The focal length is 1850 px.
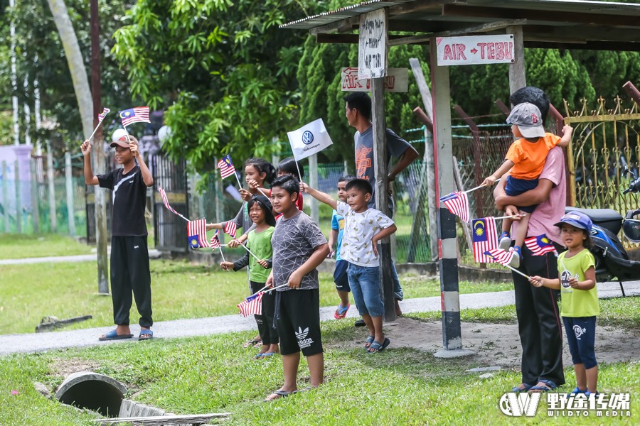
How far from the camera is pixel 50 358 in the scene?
16.7 metres

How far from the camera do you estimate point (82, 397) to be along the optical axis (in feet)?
52.7

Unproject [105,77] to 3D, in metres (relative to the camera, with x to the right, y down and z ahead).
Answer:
(-5.64, -3.58, 48.71)

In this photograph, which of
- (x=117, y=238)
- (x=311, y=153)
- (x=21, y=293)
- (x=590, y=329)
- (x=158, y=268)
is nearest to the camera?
(x=590, y=329)

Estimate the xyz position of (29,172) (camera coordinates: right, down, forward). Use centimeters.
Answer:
(-926, -128, 5904)

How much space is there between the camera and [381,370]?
13.8m

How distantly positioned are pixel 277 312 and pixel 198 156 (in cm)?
1785

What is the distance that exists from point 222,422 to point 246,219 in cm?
438

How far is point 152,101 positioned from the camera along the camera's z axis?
104ft

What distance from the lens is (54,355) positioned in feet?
55.9

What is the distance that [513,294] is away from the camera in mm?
20395

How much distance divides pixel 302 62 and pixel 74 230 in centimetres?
2390

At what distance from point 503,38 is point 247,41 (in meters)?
17.5

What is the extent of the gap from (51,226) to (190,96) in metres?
25.5

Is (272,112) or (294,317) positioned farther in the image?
(272,112)

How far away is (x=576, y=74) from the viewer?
26796 mm

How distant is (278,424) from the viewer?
39.1ft

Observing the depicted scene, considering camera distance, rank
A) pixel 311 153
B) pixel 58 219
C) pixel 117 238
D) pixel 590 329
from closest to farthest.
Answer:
pixel 590 329 → pixel 311 153 → pixel 117 238 → pixel 58 219

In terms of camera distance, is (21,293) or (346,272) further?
(21,293)

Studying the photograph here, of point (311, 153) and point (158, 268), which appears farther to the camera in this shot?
point (158, 268)

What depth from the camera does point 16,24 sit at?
50.6m

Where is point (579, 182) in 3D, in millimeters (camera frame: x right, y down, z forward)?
(3227, -385, 23061)

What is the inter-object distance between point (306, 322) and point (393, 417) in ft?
6.42
